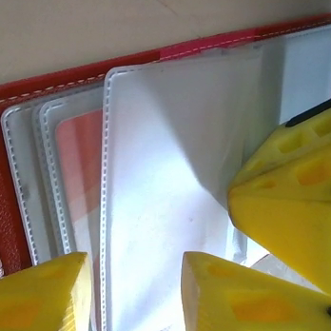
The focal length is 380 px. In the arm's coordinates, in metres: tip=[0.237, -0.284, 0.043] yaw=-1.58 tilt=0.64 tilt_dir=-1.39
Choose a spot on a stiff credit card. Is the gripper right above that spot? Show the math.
Stiff credit card: pixel (80, 162)
Going straight down, the gripper lands at: (95, 234)
Gap right in the image ≈ -0.003 m
Gap up in the image ≈ 0.024 m
Image right, in the arm's axes = (cos(yaw), sin(yaw)) = (cos(-1.58), sin(-1.58)) = (-0.009, -1.000)
Image up, in the arm's axes = (-sin(yaw), cos(yaw)) = (1.000, -0.009)
Move = gap right · image right + gap up · image up = -0.003 · (-0.009, -1.000) + 0.024 · (1.000, -0.009) = (0.024, 0.003) m
New position = tip + move = (0.237, -0.284) + (0.024, 0.003) = (0.261, -0.281) m
Length of the move = √(0.024² + 0.003²) = 0.024 m
Lined up (within 0.02 m)? 0.024 ≥ 0.02, so no
